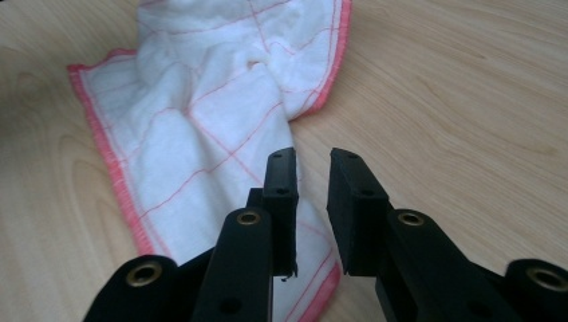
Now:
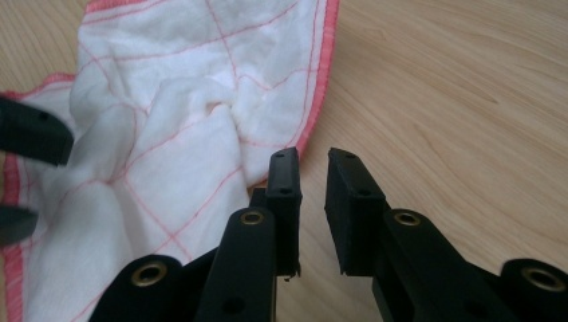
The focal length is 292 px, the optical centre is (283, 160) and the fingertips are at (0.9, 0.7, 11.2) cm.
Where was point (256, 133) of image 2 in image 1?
[289, 83]
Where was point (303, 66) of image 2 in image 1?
[327, 26]
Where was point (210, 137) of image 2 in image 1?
[255, 82]
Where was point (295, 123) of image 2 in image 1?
[321, 72]
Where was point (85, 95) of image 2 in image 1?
[150, 57]
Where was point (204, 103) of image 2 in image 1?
[246, 61]
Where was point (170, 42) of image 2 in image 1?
[210, 19]
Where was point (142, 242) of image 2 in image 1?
[210, 155]
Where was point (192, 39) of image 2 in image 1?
[228, 17]
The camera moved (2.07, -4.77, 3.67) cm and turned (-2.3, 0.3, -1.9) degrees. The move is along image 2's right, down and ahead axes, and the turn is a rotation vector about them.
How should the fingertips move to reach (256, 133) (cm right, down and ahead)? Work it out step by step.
In image 1: (289, 83)
Lens distortion: small
Corrected for the turn = (289, 83) rotated by (2.3, -0.3, 1.9) degrees = (290, 71)
Shift in y = 71 - 133 = -62 px
Pixels from centre = 71 - 160 = -89 px
Depth = (focal length × move down - pixels from centre × move ahead) / shift = (292 × (-4.77) - (-89) × 3.67) / (-62) = (-1392.84 - (-326.63)) / (-62) = -1066.21 / (-62) = 17.2 cm
Right of the camera = (x - centre x) × depth / focal length = (256 - 283) × 17.2 / 292 = -1.6 cm
Down from the camera = (y - centre y) × depth / focal length = (133 - 160) × 17.2 / 292 = -1.6 cm
From the fingertips = (right, down, depth) - fingertips = (-1.6, -1.6, 17.2) - (0.9, 0.7, 11.2) = (-2.5, -2.3, 6.0) cm
Would closing now pinch that exact spot? no
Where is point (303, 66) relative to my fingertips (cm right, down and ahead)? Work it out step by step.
In image 1: (327, 26)
Lens distortion: small
Corrected for the turn = (327, 26) rotated by (2.3, -0.3, 1.9) degrees = (331, 13)
Shift in y = 13 - 66 = -53 px
Pixels from centre = 13 - 160 = -147 px
Depth = (focal length × move down - pixels from centre × move ahead) / shift = (292 × (-4.77) - (-147) × 3.67) / (-53) = (-1392.84 - (-539.49)) / (-53) = -853.35 / (-53) = 16.1 cm
Right of the camera = (x - centre x) × depth / focal length = (303 - 283) × 16.1 / 292 = 1.1 cm
Down from the camera = (y - centre y) × depth / focal length = (66 - 160) × 16.1 / 292 = -5.2 cm
From the fingertips = (right, down, depth) - fingertips = (1.1, -5.2, 16.1) - (0.9, 0.7, 11.2) = (0.2, -5.9, 4.9) cm
Would closing now pinch that exact spot? no
